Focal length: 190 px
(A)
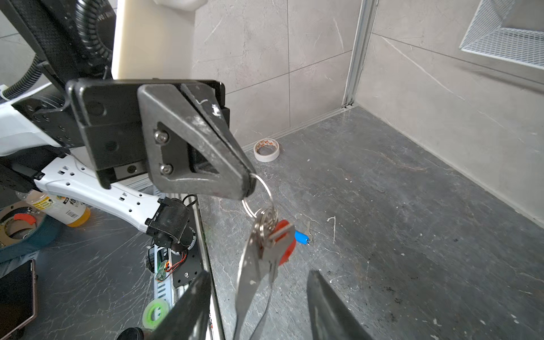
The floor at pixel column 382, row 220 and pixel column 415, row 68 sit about 44.7 centimeters from each other.
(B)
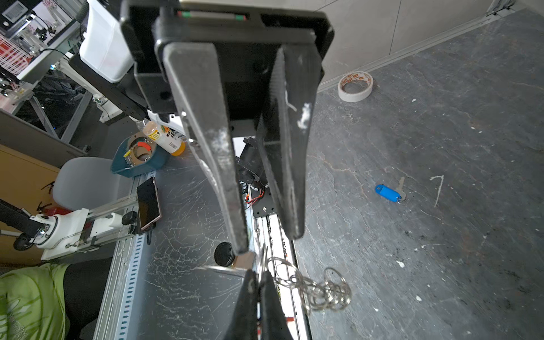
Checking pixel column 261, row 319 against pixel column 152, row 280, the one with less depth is pixel column 261, row 319.
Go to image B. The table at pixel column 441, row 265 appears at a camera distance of 33.8 centimeters.
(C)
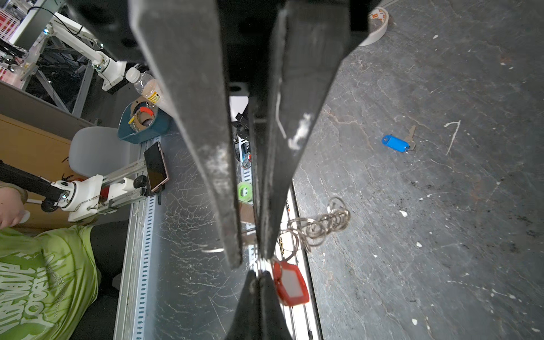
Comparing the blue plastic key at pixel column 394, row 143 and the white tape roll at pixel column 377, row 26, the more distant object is the white tape roll.
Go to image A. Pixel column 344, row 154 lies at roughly 63.0 centimeters from the camera.
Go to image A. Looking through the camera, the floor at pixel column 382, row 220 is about 47.3 centimeters away.
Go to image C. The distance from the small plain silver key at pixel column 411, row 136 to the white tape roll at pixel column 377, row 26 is 29.3 centimeters.
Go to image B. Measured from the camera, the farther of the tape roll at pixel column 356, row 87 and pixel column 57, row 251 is pixel column 57, row 251.
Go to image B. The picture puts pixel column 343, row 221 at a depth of 42.4 centimeters.
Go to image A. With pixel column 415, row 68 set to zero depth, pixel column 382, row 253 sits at -14.4 centimeters.
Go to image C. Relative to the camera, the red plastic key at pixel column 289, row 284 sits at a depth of 10.0 centimeters.
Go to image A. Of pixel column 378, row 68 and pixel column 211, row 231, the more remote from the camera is pixel column 378, row 68.
